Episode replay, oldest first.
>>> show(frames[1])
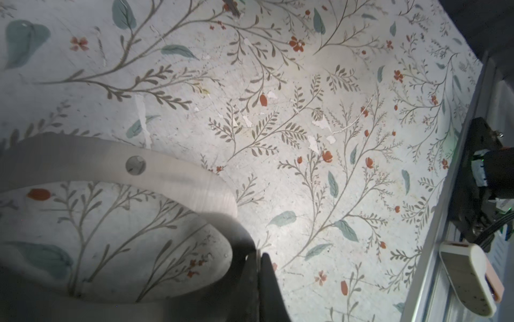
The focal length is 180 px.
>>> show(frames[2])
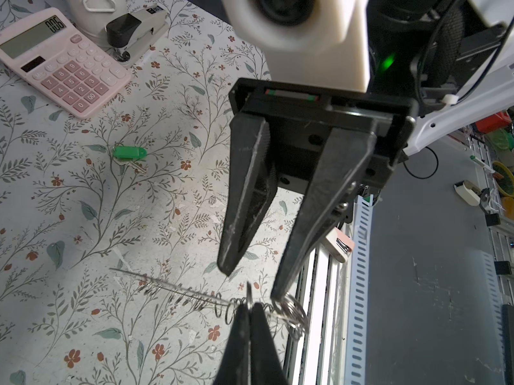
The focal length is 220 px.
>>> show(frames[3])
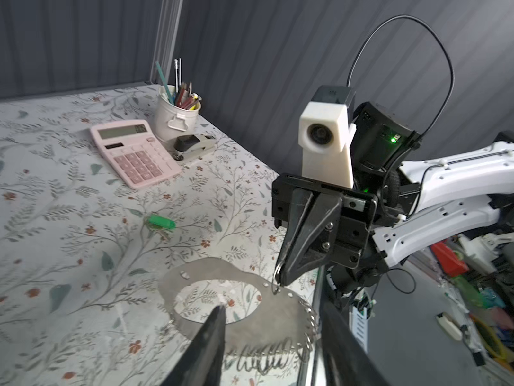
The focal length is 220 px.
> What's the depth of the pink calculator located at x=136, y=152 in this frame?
47.9 centimeters
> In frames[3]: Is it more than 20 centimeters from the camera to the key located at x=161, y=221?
yep
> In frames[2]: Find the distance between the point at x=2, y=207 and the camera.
27.0 centimeters
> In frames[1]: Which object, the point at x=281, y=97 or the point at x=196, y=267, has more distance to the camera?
the point at x=281, y=97
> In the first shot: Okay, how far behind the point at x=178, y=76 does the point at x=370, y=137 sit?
6.5 centimeters
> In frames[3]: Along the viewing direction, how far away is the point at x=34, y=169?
38.6 centimeters
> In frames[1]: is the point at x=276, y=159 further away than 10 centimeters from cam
yep
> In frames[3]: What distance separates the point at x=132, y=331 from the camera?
30.1 centimeters
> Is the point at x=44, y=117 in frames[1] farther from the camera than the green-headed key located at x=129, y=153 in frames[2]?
nope
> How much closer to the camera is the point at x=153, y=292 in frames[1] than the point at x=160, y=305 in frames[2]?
18.7 centimeters
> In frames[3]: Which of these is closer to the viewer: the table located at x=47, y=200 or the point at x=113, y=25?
the table located at x=47, y=200
